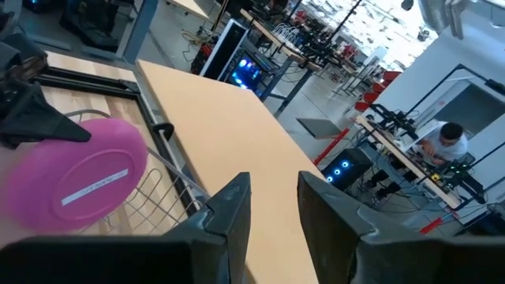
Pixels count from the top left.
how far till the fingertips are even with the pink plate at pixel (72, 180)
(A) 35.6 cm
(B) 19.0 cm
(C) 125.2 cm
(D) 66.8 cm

B

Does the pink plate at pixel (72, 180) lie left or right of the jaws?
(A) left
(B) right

A

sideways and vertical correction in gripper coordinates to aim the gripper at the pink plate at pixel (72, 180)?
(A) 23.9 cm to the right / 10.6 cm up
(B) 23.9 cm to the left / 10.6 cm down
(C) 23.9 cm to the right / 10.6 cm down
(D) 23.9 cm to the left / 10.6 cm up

B

